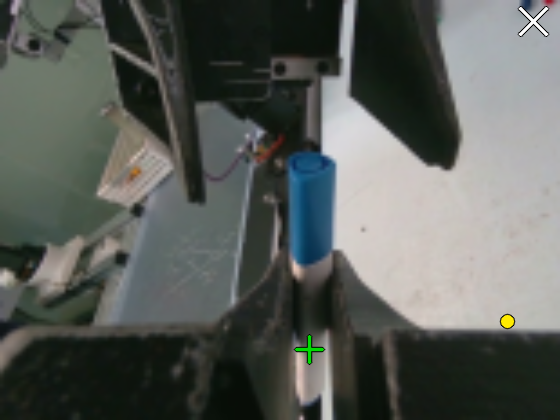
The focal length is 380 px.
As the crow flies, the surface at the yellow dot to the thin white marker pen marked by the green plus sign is 20.5 cm.
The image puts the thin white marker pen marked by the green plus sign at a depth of 12.2 cm.
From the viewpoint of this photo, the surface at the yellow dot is 25.4 cm away.
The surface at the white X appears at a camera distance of 35.1 cm.
